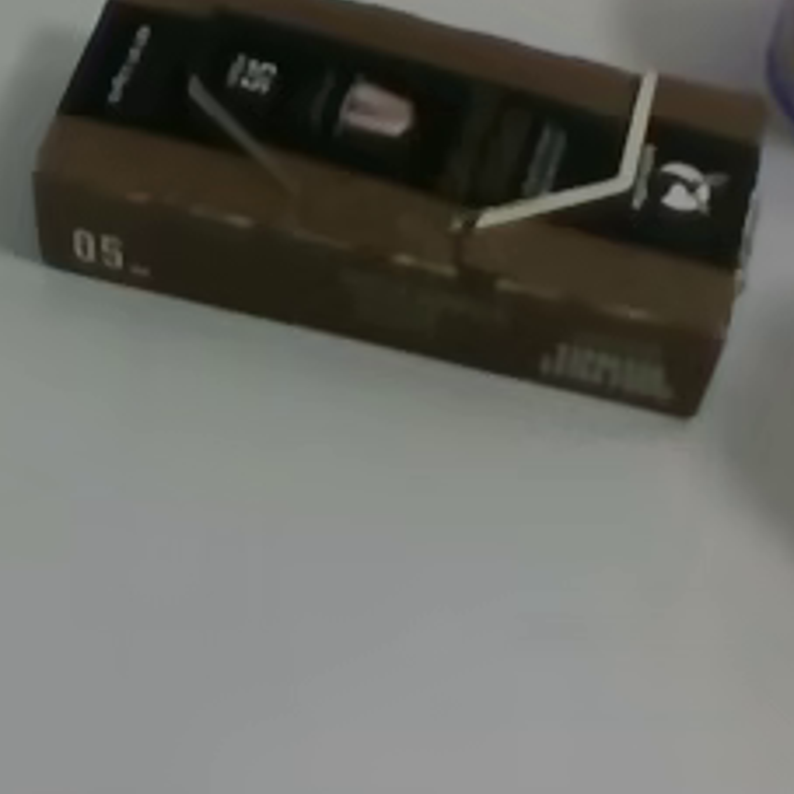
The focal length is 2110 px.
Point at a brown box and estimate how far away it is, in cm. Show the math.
Position in the image: (274, 152)
Opposite edges: (65, 102), (742, 261)
Span in the image = √((742 − 65)² + (261 − 102)²) = 695 px
Real span ≈ 15.1 cm
Depth = focal length × real span ÷ span in the image = 2110 × 15.1 ÷ 695 = 45.8 cm
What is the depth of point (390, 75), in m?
0.472
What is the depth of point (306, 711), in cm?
41.6
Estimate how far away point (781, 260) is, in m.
0.496
